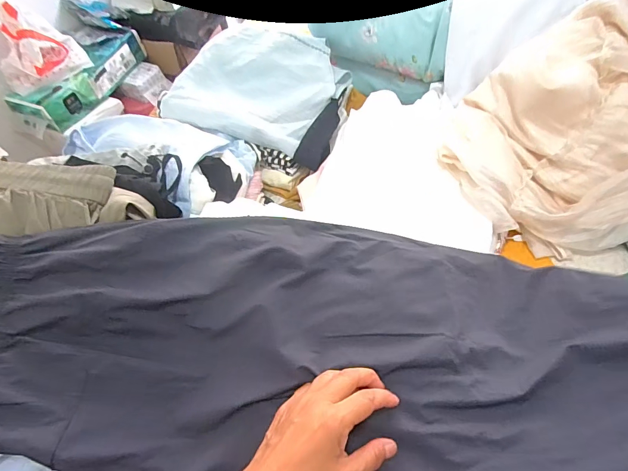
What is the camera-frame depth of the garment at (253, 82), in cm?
64.0
